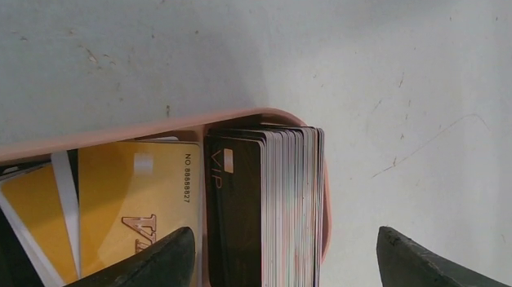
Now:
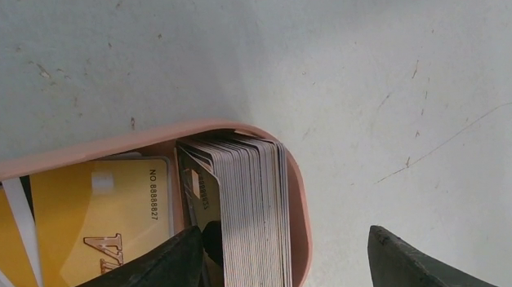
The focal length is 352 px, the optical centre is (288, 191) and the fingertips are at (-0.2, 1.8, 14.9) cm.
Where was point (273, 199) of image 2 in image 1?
[312, 178]
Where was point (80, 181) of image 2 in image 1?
[123, 162]
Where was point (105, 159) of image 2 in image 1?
[147, 141]
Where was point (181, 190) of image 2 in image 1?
[207, 177]
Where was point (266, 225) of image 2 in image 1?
[304, 201]
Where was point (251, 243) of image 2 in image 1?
[290, 216]
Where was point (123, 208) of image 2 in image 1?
[160, 190]
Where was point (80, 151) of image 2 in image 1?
[121, 131]
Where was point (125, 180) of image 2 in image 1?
[163, 163]
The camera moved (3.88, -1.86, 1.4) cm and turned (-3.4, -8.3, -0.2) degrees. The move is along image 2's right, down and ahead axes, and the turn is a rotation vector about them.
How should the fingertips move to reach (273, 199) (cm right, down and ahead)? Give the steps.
Match in image 1: (312, 178)
Lens distortion: small
Corrected for the turn = (312, 178) rotated by (3.4, 8.3, 0.2) degrees = (364, 157)
Shift in x = 364 - 273 = 91 px
Pixels from centre = 364 - 288 = 76 px
Depth = (focal length × move right - pixels from centre × move ahead) / shift = (352 × 3.88 - 76 × 1.4) / 91 = (1365.76 - 106.4) / 91 = 1259.36 / 91 = 13.8 cm
Right of the camera = (x - centre x) × depth / focal length = (273 - 288) × 13.8 / 352 = -0.6 cm
Down from the camera = (y - centre y) × depth / focal length = (199 - 191) × 13.8 / 352 = 0.3 cm
From the fingertips = (right, down, depth) - fingertips = (-0.6, 0.3, 13.8) - (-0.2, 1.8, 14.9) = (-0.4, -1.5, -1.1) cm
Between the fingers? no
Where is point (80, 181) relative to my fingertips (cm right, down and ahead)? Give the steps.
Match in image 1: (123, 162)
Lens distortion: small
Corrected for the turn = (123, 162) rotated by (3.4, 8.3, 0.2) degrees = (181, 143)
Shift in x = 181 - 80 = 101 px
Pixels from centre = 181 - 288 = -107 px
Depth = (focal length × move right - pixels from centre × move ahead) / shift = (352 × 3.88 - (-107) × 1.4) / 101 = (1365.76 - (-149.8)) / 101 = 1515.56 / 101 = 15.0 cm
Right of the camera = (x - centre x) × depth / focal length = (80 - 288) × 15.0 / 352 = -8.9 cm
Down from the camera = (y - centre y) × depth / focal length = (181 - 191) × 15.0 / 352 = -0.4 cm
From the fingertips = (right, down, depth) - fingertips = (-8.9, -0.4, 15.0) - (-0.2, 1.8, 14.9) = (-8.7, -2.2, 0.1) cm
Between the fingers? no
